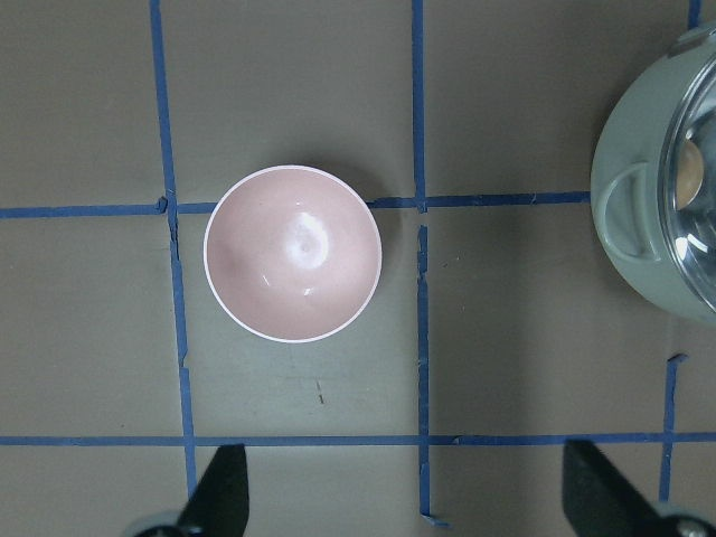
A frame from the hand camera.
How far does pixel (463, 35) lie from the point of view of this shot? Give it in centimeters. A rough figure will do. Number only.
46
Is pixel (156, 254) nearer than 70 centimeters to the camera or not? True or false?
true
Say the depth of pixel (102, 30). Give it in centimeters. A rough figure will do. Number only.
48
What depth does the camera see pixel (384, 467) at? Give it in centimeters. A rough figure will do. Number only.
53
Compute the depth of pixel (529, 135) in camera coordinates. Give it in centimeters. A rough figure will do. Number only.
47
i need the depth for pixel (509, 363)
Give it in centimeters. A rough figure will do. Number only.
51
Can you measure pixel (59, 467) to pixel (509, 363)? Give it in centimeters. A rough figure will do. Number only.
48
